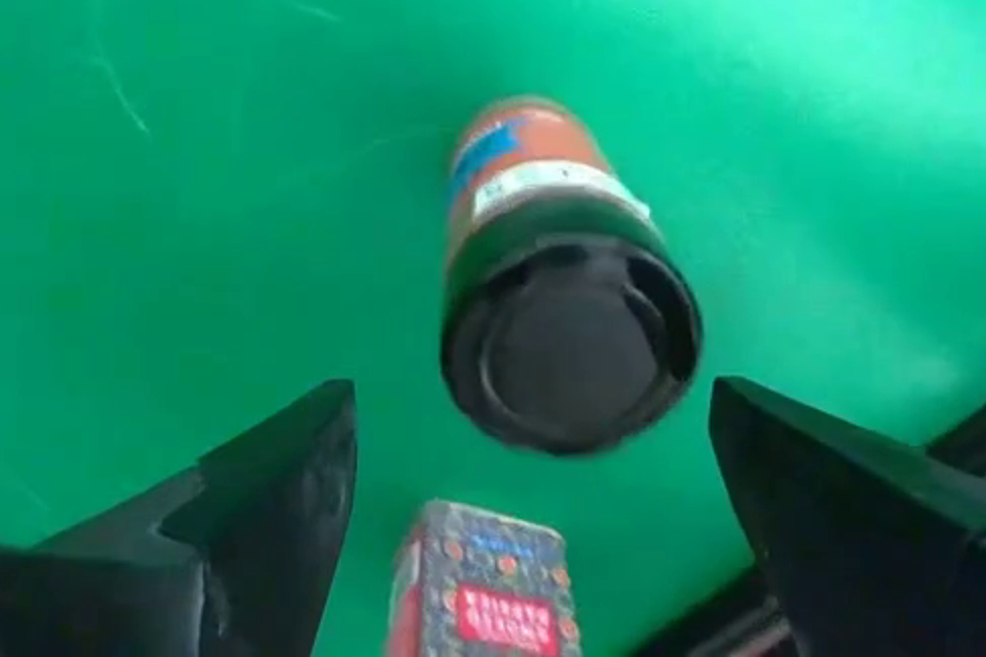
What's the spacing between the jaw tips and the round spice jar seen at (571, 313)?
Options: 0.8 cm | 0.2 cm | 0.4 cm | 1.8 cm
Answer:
1.8 cm
